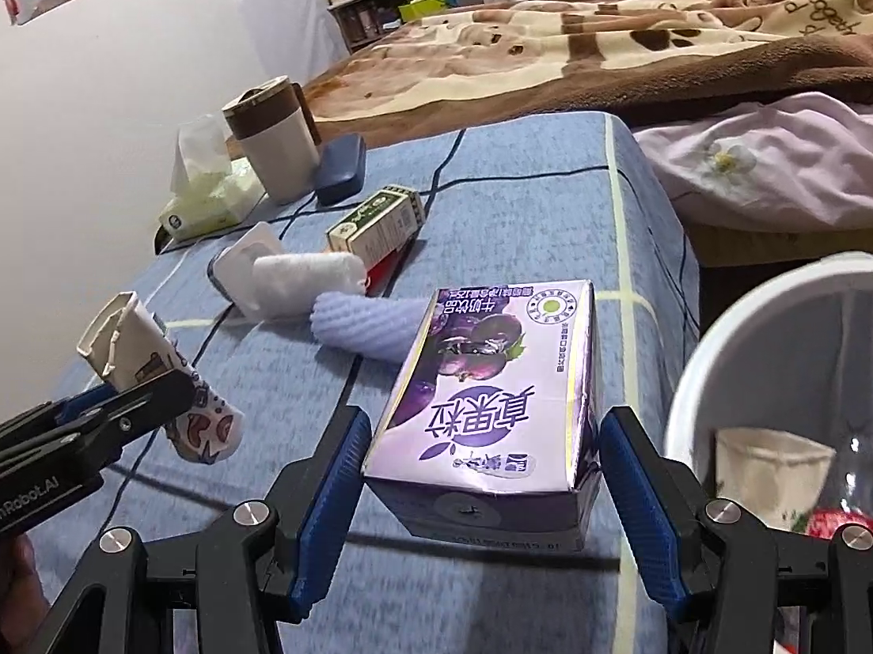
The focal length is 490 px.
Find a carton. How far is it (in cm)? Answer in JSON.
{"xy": [484, 444], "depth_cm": 10.4}
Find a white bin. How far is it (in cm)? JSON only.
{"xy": [761, 366], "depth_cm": 23.6}
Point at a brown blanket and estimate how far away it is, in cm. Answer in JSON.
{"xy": [647, 52], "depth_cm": 79.0}
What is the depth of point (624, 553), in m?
0.164
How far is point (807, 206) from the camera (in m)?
0.481
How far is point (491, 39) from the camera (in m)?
1.107
